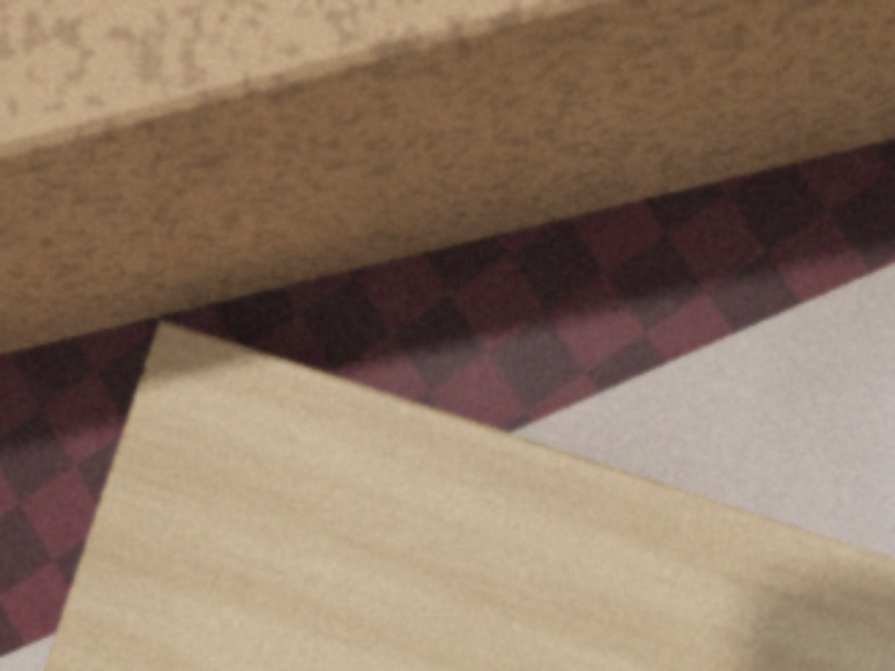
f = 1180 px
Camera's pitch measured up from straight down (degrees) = 12
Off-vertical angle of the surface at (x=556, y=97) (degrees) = 0
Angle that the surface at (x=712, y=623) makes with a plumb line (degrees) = 90
